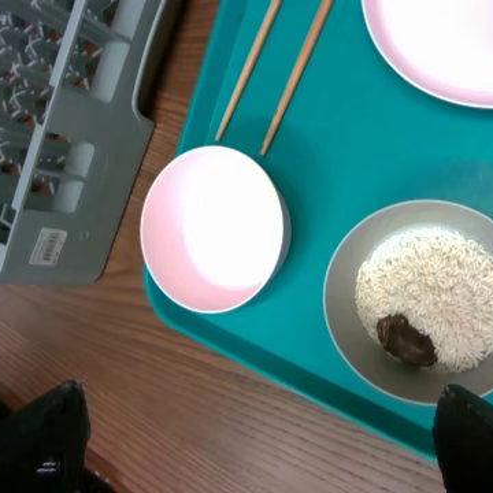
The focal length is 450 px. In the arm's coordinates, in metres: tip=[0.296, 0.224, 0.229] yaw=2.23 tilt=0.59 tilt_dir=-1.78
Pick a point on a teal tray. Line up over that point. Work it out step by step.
Teal tray: at (380, 145)
Going straight down, the gripper lands at: (392, 302)
Gap right in the picture ≈ -0.009 m
Gap up in the picture ≈ 0.109 m
Picture right, in the arm's axes = (cos(yaw), sin(yaw)) = (cos(2.23), sin(2.23)) = (-0.612, 0.790)
Picture up, in the arm's axes = (-sin(yaw), cos(yaw)) = (-0.790, -0.612)
Move = gap right × picture right + gap up × picture up = -0.009 × (-0.612, 0.790) + 0.109 × (-0.790, -0.612) = (-0.081, -0.074) m
New position = tip + move = (0.296, 0.224) + (-0.081, -0.074) = (0.215, 0.150) m
Length of the move = √((-0.081)² + (-0.074)²) = 0.110 m
Lined up to begin with (within 0.02 m)? 0.110 ≥ 0.02, so no
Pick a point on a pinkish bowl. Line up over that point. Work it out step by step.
Pinkish bowl: at (215, 219)
Going straight down, the gripper lands at: (392, 302)
Gap right in the picture ≈ -0.138 m
Gap up in the picture ≈ 0.059 m
Picture right, in the arm's axes = (cos(yaw), sin(yaw)) = (cos(2.23), sin(2.23)) = (-0.612, 0.790)
Picture up, in the arm's axes = (-sin(yaw), cos(yaw)) = (-0.790, -0.612)
Move = gap right × picture right + gap up × picture up = -0.138 × (-0.612, 0.790) + 0.059 × (-0.790, -0.612) = (0.038, -0.145) m
New position = tip + move = (0.296, 0.224) + (0.038, -0.145) = (0.334, 0.079) m
Length of the move = √(0.038² + (-0.145)²) = 0.150 m
Lined up to begin with (within 0.02 m)? 0.150 ≥ 0.02, so no
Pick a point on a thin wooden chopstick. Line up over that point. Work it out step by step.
Thin wooden chopstick: at (304, 62)
Going straight down, the gripper lands at: (392, 302)
Gap right in the picture ≈ -0.065 m
Gap up in the picture ≈ 0.177 m
Picture right, in the arm's axes = (cos(yaw), sin(yaw)) = (cos(2.23), sin(2.23)) = (-0.612, 0.790)
Picture up, in the arm's axes = (-sin(yaw), cos(yaw)) = (-0.790, -0.612)
Move = gap right × picture right + gap up × picture up = -0.065 × (-0.612, 0.790) + 0.177 × (-0.790, -0.612) = (-0.100, -0.160) m
New position = tip + move = (0.296, 0.224) + (-0.100, -0.160) = (0.196, 0.064) m
Length of the move = √((-0.100)² + (-0.160)²) = 0.189 m
Lined up to begin with (within 0.02 m)? 0.189 ≥ 0.02, so no
